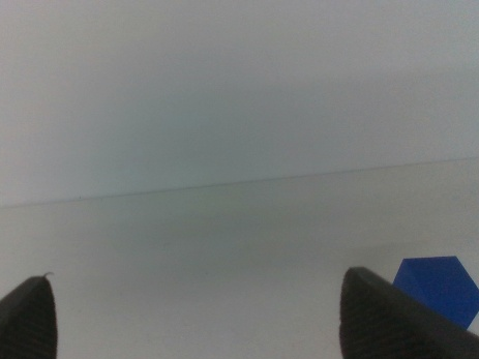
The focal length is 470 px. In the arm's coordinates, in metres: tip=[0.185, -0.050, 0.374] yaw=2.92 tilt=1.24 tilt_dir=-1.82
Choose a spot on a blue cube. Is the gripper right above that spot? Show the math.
Blue cube: pixel (438, 290)
Where the gripper would land: below the image
Offset right in the image ≈ 0.231 m
Offset up in the image ≈ 0.184 m
Image right, in the arm's axes = (cos(yaw), sin(yaw)) = (cos(2.92), sin(2.92)) = (-0.976, 0.220)
Image up, in the arm's axes = (-sin(yaw), cos(yaw)) = (-0.220, -0.976)
Move = offset right × image right + offset up × image up = 0.231 × (-0.976, 0.220) + 0.184 × (-0.220, -0.976) = (-0.266, -0.129) m
New position = tip + move = (0.185, -0.050) + (-0.266, -0.129) = (-0.081, -0.179) m
Distance to move = √((-0.266)² + (-0.129)²) = 0.296 m
Lined up (within 0.02 m)? 0.296 ≥ 0.02, so no
